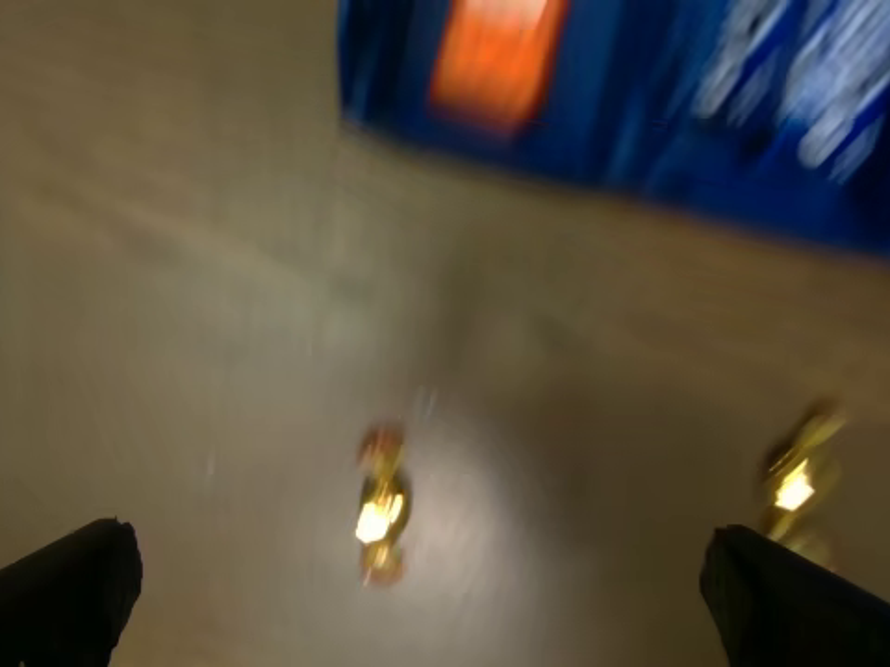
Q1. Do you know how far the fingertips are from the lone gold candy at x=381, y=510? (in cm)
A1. 16.2

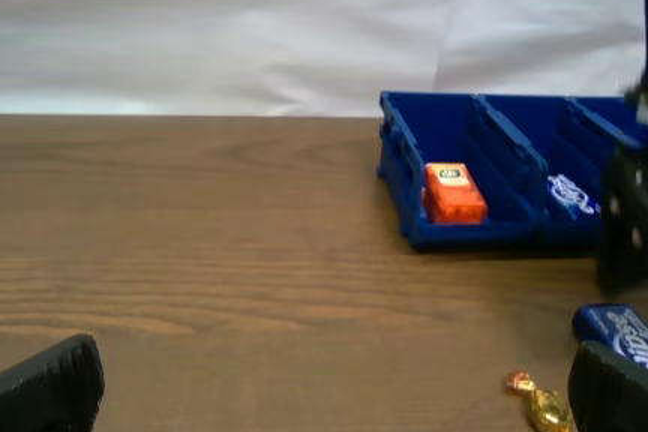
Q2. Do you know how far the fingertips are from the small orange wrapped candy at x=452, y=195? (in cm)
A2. 31.7

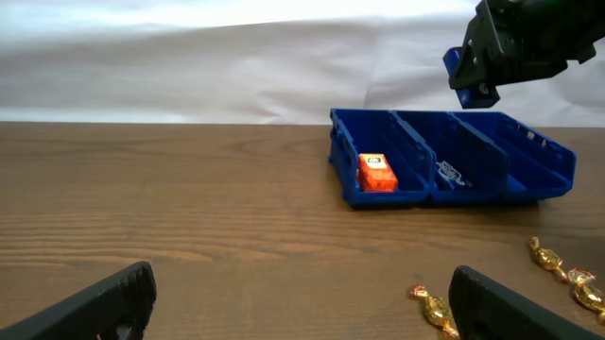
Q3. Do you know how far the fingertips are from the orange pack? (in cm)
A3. 31.7

